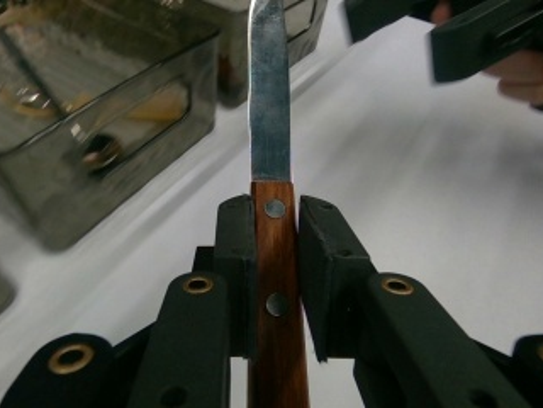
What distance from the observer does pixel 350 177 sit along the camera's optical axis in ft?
0.874

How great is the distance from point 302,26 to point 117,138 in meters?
0.190

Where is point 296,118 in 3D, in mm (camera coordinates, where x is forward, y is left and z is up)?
(303, -19, 70)

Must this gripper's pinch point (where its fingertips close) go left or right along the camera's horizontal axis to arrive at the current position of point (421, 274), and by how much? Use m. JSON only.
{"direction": "right", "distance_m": 0.087}

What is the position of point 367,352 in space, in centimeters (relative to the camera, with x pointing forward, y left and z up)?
(7.3, -1.9, -2.9)

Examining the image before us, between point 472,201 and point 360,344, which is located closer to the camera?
point 360,344

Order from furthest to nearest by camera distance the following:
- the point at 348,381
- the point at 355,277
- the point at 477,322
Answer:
the point at 477,322
the point at 348,381
the point at 355,277

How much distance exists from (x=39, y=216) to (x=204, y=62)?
13.0cm

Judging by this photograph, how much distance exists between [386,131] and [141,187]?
7.77 inches

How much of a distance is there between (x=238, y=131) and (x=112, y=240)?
126 millimetres

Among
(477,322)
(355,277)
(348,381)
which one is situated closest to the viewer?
(355,277)

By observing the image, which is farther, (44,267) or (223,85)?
(223,85)

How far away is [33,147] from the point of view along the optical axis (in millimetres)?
145

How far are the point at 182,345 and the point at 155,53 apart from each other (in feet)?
0.891

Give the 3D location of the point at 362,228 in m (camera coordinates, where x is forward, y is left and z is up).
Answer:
(0.238, -0.057, -0.016)

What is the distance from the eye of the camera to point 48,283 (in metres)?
0.184

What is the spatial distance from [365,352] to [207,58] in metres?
0.202

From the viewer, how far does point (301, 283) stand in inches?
3.42

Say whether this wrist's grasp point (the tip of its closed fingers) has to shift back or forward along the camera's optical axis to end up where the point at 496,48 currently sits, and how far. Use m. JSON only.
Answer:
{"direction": "forward", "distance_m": 0.035}

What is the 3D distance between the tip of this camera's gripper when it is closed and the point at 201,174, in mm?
146

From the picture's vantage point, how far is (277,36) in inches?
4.81

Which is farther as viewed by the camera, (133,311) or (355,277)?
(133,311)

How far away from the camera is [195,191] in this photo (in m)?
0.238

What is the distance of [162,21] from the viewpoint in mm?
254

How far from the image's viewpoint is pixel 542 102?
0.250 metres

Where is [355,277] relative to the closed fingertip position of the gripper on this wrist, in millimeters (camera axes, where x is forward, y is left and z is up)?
(-39, -16, -7)

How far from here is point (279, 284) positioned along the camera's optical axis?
86 mm
